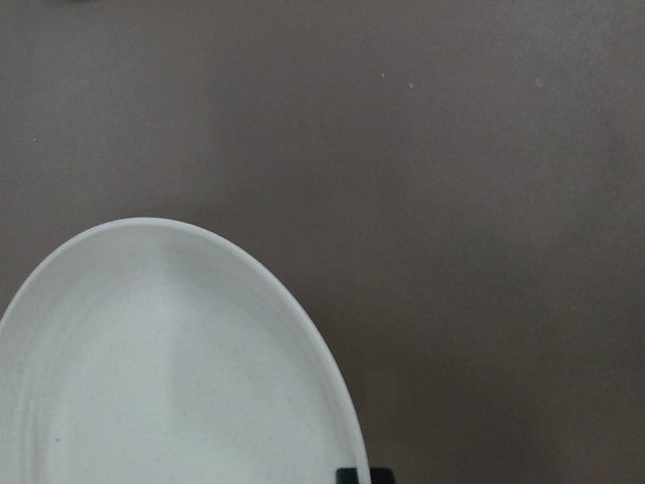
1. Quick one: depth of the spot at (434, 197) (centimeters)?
20.0 centimeters
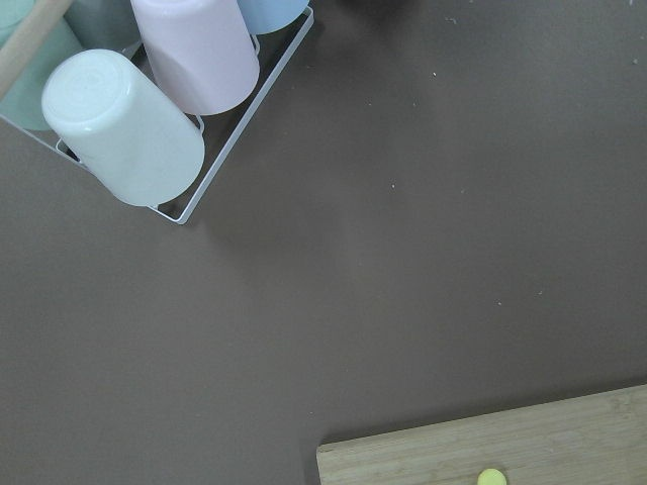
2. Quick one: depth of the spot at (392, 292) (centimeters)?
39.9 centimeters
